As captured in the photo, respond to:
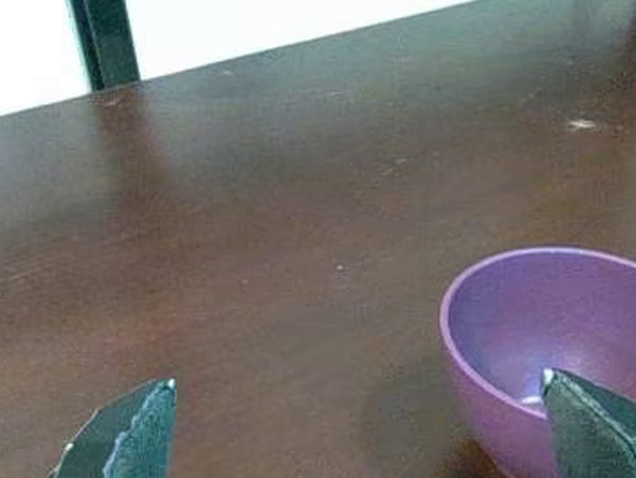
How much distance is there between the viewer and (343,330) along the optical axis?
13.92 inches

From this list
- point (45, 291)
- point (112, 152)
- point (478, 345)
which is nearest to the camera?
point (478, 345)

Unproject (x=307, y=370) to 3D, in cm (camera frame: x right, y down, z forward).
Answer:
(-0.5, 6.0, 33.1)

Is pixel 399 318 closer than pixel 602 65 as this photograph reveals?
Yes

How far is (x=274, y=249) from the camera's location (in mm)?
419

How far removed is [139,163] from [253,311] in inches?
7.61

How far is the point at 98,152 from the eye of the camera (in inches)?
20.86

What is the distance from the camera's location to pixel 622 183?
0.46 metres

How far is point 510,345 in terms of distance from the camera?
304 millimetres

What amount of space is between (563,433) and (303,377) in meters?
0.23

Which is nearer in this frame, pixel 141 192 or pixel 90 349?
pixel 90 349

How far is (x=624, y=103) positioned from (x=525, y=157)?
0.12 metres

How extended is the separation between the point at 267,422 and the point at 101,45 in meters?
0.47

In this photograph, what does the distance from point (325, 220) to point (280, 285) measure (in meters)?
0.07

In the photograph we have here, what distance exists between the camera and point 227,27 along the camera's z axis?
29.27 inches

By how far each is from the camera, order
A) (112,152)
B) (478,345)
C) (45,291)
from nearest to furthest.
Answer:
(478,345) < (45,291) < (112,152)

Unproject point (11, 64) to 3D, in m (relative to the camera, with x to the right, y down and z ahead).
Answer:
(-0.269, -0.153, 0.653)

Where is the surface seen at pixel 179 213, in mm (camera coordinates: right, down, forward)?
(-86, -15, 457)

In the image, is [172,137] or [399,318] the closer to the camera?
[399,318]

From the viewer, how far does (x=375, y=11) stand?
822 millimetres

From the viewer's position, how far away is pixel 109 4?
0.65 metres

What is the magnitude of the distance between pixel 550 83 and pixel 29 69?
1.464 ft

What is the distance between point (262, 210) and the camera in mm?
457
